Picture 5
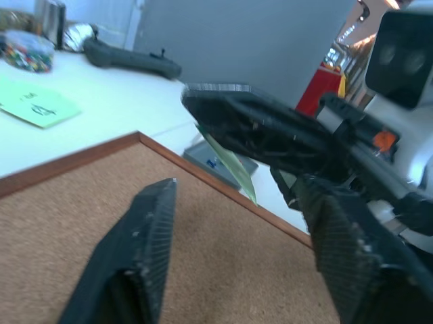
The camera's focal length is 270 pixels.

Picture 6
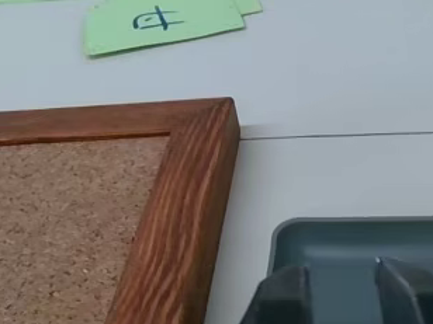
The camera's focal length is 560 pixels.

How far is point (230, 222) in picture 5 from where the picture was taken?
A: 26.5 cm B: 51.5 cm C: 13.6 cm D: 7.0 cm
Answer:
A
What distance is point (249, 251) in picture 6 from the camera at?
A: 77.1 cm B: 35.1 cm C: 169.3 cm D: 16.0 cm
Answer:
D
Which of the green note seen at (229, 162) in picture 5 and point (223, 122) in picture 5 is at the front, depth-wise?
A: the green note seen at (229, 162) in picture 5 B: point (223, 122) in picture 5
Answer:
B
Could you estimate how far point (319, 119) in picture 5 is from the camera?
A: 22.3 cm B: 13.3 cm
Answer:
B
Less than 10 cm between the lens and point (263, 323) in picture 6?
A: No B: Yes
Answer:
B
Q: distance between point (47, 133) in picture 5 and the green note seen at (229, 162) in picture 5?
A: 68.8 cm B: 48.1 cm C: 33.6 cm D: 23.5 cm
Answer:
D
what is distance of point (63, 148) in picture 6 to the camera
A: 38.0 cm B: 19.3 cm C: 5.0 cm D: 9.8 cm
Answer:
B
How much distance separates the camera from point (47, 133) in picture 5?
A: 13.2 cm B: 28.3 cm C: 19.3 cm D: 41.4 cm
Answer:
B
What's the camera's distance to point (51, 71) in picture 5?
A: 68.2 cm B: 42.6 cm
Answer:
B
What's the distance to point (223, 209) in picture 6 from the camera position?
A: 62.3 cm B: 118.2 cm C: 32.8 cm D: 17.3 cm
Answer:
D
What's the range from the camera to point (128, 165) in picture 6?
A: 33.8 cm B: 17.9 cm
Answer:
B
